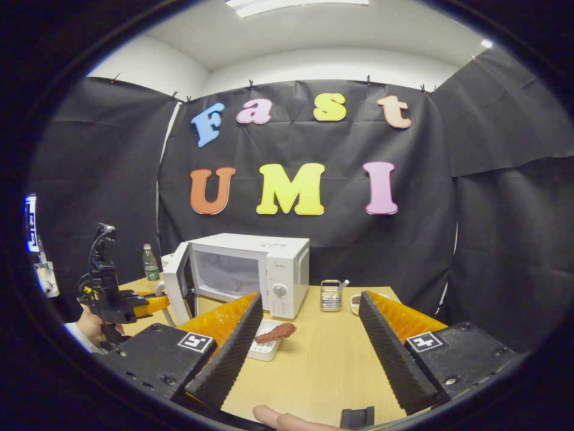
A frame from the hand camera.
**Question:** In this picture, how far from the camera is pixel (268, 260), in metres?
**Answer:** around 0.53m

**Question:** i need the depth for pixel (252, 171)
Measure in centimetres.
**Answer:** around 106cm

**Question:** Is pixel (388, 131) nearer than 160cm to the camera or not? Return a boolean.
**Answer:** true

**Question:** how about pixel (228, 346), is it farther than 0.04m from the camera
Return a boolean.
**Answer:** true

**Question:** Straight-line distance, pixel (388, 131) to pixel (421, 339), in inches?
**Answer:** around 45in

